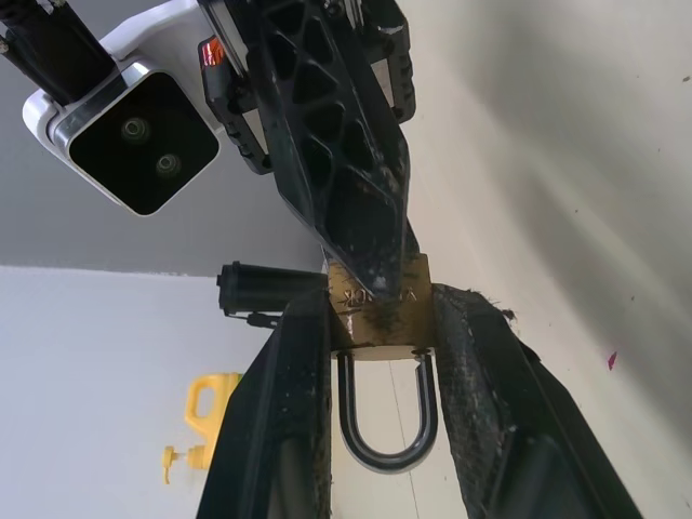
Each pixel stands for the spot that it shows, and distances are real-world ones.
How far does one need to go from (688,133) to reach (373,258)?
117 mm

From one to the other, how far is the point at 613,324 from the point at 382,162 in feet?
0.396

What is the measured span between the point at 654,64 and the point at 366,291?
0.446 feet

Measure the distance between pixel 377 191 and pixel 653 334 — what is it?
113 mm

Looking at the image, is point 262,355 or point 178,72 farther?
point 178,72

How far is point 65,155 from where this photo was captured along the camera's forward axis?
130 mm

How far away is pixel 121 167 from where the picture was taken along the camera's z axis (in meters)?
0.140

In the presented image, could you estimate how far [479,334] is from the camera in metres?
0.072

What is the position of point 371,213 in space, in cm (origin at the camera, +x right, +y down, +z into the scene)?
(0.5, -0.9, 8.5)

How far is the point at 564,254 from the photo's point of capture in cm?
18.1

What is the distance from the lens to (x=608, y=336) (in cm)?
15.4

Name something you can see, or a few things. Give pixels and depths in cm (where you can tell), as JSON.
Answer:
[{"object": "silvery shackle", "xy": [383, 442]}, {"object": "brass padlock", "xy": [378, 333], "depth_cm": 8.7}]

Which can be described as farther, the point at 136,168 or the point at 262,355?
the point at 136,168

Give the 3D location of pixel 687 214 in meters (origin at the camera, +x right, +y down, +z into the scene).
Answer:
(0.104, -0.014, 0.128)

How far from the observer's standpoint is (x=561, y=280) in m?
0.181

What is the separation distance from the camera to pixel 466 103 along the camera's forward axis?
27.7cm

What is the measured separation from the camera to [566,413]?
0.062 metres

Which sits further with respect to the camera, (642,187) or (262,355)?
(642,187)
